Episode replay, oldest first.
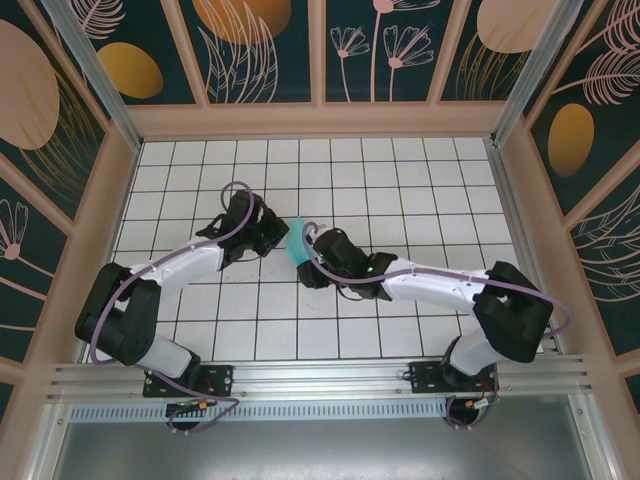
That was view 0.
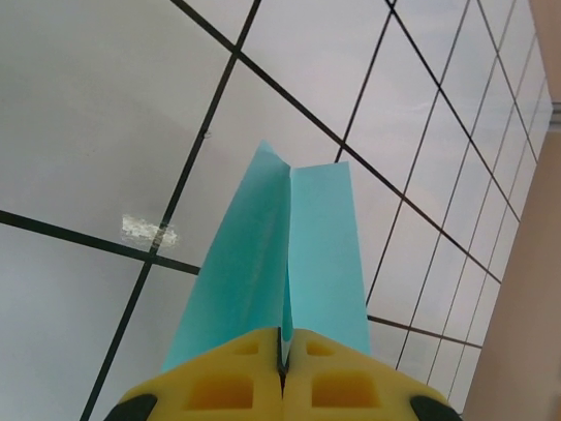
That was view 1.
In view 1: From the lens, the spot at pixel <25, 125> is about 13.1 cm away.
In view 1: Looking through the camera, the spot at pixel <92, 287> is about 15.8 cm away.
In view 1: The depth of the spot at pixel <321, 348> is 8.1 cm.
